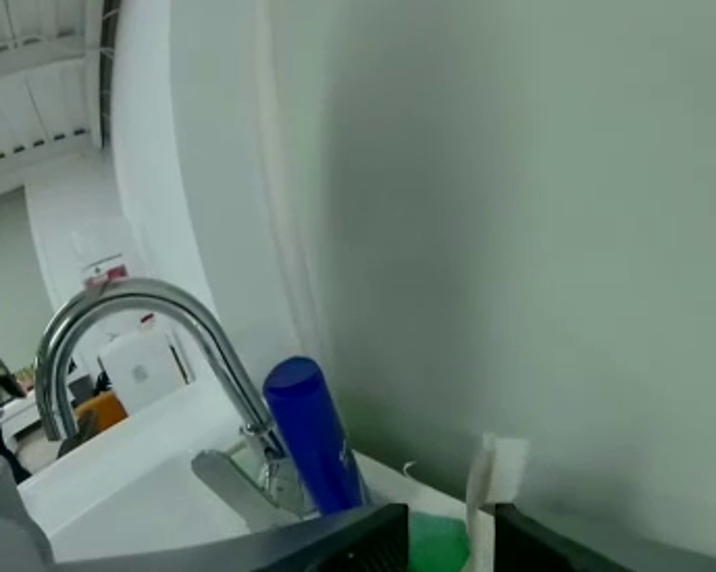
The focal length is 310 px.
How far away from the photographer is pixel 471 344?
1.042 ft

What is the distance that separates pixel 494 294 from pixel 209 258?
1.332 ft

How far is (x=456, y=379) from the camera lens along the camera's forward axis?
346 millimetres

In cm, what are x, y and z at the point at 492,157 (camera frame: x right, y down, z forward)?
(11.0, -11.7, 25.5)

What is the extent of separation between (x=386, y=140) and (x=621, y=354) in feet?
1.053

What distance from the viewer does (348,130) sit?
390 millimetres

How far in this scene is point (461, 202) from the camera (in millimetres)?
290

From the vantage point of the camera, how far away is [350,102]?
0.377 m

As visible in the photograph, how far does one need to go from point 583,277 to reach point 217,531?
0.463 meters

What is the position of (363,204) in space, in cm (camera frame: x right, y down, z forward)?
(0.4, -10.1, 40.1)

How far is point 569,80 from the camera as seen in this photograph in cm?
18.9

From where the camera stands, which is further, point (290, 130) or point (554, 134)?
point (290, 130)

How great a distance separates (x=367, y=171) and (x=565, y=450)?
388 mm

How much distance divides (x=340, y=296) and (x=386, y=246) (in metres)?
0.139

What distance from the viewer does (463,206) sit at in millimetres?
289

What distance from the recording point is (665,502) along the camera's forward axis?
0.158 meters

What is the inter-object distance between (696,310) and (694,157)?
11.1cm

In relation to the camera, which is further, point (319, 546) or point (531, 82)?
point (531, 82)

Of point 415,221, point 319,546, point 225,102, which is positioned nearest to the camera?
point 319,546

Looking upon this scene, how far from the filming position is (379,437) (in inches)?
20.73

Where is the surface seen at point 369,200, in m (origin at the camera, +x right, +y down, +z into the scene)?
(0.012, -0.103, 0.390)

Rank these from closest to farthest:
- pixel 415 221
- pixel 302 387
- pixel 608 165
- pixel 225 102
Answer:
pixel 302 387
pixel 608 165
pixel 415 221
pixel 225 102

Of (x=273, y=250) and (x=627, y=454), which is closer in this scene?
(x=627, y=454)
